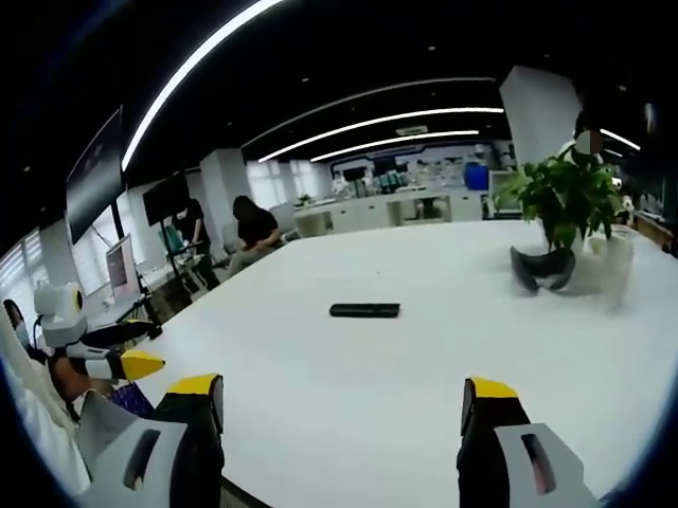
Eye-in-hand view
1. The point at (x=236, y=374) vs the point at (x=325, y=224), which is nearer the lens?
The point at (x=236, y=374)
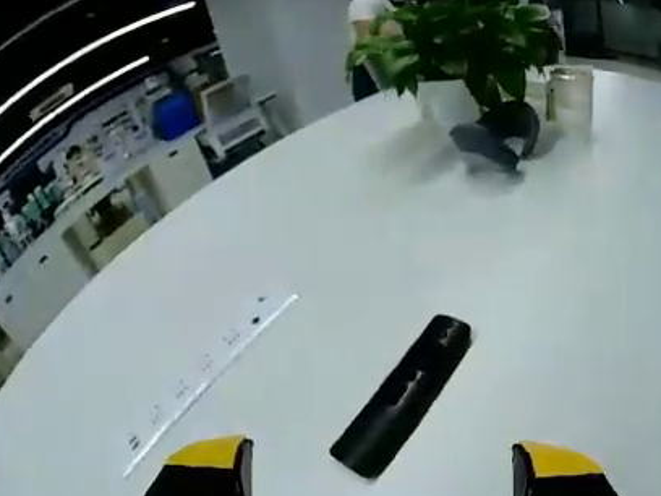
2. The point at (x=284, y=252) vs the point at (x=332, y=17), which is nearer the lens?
The point at (x=284, y=252)
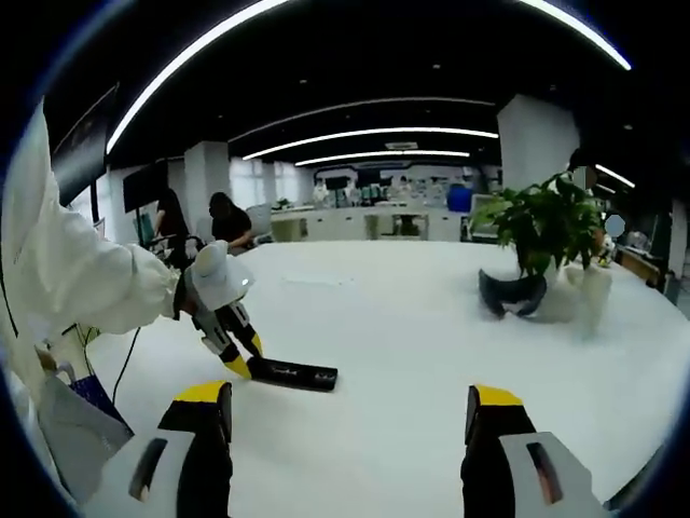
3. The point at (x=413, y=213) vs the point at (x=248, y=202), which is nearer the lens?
The point at (x=413, y=213)
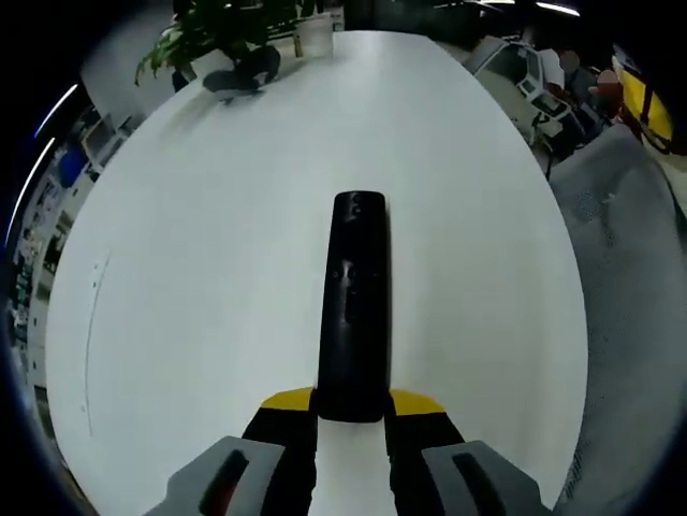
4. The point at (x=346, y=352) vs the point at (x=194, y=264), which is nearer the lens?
The point at (x=346, y=352)
